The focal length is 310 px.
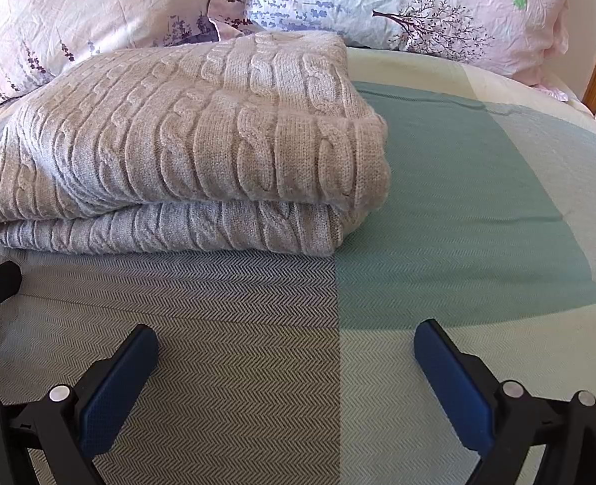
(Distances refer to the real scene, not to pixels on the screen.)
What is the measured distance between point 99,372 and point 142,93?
0.105 m

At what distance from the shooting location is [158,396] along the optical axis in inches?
3.61

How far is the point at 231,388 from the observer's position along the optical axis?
96 millimetres

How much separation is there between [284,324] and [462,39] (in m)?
0.382

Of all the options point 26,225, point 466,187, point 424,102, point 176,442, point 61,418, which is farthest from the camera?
point 424,102

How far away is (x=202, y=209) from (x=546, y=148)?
272 millimetres

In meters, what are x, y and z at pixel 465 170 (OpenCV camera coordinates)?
(0.102, -0.044, 0.165)

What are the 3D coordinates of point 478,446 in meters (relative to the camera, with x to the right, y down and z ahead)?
(0.044, 0.050, 0.053)

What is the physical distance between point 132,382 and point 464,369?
3.90 inches

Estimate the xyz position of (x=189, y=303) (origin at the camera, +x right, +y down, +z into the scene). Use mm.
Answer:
(-42, 24, 114)

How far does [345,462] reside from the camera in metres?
0.081

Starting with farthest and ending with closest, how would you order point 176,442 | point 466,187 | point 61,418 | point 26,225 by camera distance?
1. point 466,187
2. point 26,225
3. point 176,442
4. point 61,418

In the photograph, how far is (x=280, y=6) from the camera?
0.864 ft

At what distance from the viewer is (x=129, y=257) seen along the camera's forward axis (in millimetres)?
125

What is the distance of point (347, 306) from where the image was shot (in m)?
0.115

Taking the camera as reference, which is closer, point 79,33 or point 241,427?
point 241,427

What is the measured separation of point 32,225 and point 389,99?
249mm

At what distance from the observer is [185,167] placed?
9.1 cm

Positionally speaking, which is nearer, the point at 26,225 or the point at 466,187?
the point at 26,225

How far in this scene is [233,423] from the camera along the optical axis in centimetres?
8.8

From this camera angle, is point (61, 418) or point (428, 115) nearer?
point (61, 418)

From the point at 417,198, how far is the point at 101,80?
0.171m

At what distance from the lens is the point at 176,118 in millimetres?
92
